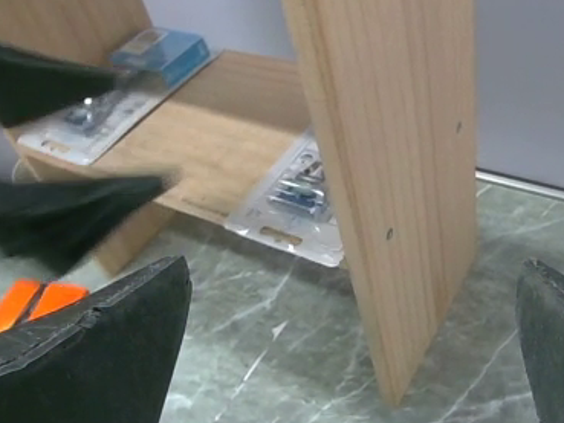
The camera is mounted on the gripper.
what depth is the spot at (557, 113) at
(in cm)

around 62.4 cm

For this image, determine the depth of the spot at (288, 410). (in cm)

around 58.1 cm

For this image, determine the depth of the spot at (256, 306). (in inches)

around 26.7 in

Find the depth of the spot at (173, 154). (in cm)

around 54.1 cm

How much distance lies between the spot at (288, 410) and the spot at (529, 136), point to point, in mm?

around 404 mm

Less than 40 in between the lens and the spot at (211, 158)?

yes

